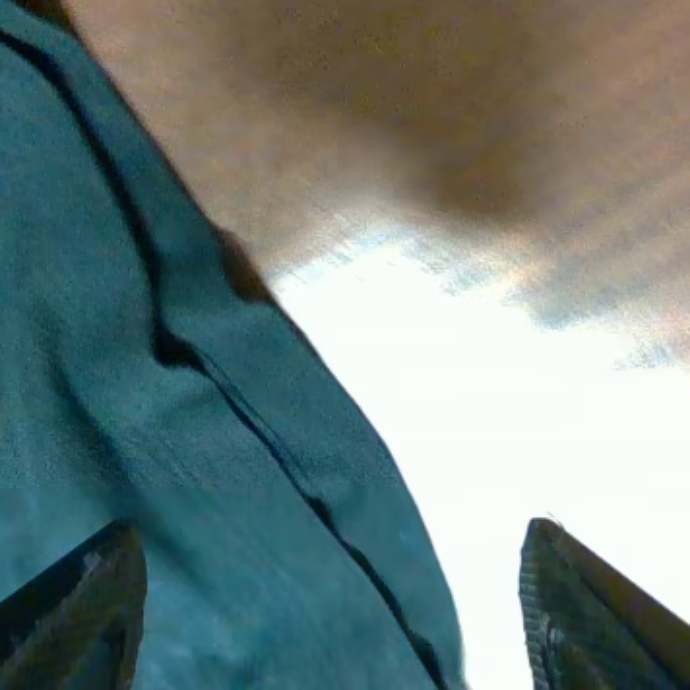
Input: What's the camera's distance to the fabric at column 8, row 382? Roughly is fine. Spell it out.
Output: Fifteen centimetres
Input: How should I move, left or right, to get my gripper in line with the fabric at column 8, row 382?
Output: Left
